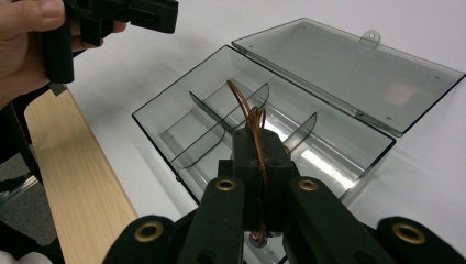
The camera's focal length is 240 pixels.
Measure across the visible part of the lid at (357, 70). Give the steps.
Actual size ≈ 20.0 cm
Edges: (271, 29), (431, 105)
Size in pixels = √((431 − 271)² + (105 − 29)²) = 177 px
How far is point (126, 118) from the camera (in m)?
0.297
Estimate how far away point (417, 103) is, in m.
0.211
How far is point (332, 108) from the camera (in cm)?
18.1
